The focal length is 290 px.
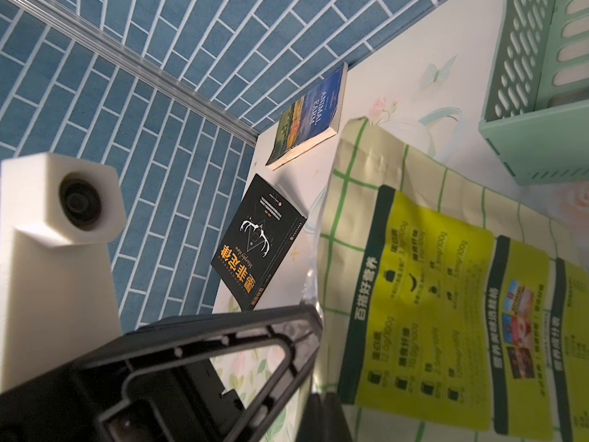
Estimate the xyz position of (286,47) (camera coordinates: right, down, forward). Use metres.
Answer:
(-0.013, -0.319, 0.602)

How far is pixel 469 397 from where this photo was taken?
0.329ft

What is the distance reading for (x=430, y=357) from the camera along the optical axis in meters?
0.098

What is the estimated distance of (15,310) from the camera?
9.7 centimetres

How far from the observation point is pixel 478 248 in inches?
4.66

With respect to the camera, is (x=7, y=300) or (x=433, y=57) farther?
(x=433, y=57)

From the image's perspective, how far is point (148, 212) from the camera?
72.1 cm

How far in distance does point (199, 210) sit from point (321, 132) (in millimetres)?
406

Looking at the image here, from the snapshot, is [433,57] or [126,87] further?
[126,87]

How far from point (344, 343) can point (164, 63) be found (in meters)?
0.801

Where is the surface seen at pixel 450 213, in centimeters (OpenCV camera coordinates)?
(6.3, -0.3, 11.5)

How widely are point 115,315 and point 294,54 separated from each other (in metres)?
0.603

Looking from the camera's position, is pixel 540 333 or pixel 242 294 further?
pixel 242 294

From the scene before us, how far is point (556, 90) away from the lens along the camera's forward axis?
0.256 m

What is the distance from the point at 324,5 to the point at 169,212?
535 millimetres

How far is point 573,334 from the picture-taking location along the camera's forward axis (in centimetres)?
13.4

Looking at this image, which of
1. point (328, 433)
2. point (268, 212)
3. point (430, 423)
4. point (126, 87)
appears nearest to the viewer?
point (328, 433)

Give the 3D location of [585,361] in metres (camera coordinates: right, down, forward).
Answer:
(0.147, 0.066, 0.134)

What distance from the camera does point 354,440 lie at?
0.280 ft

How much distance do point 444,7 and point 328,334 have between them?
498 millimetres

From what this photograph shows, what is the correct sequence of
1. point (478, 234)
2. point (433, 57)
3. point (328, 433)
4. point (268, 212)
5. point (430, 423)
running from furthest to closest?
1. point (268, 212)
2. point (433, 57)
3. point (478, 234)
4. point (430, 423)
5. point (328, 433)

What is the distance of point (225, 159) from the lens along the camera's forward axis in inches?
33.74

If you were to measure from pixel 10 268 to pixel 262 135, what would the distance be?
0.761 meters
